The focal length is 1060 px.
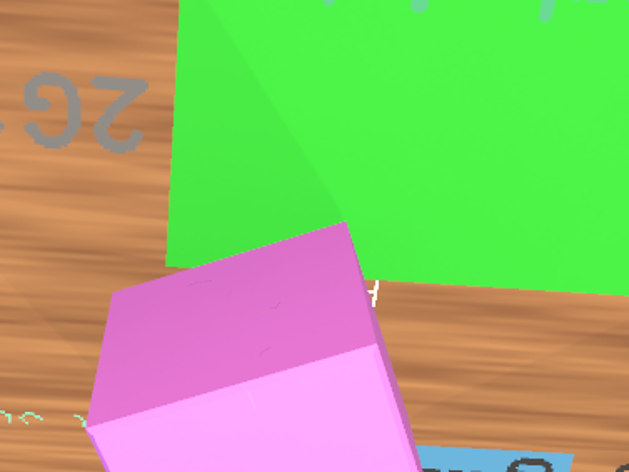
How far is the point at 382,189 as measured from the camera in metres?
0.17

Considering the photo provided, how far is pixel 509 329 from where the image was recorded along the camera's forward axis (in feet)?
0.61

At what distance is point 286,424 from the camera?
0.14 metres

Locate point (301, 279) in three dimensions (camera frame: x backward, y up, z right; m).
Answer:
(-0.161, -0.007, -0.002)

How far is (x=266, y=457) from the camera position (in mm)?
144

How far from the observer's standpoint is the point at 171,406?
0.461 ft

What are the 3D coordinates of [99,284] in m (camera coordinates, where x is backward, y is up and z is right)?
(-0.177, -0.008, -0.036)

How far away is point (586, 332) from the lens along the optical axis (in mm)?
188

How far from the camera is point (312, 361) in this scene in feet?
0.46

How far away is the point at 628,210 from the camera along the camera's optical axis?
179 mm
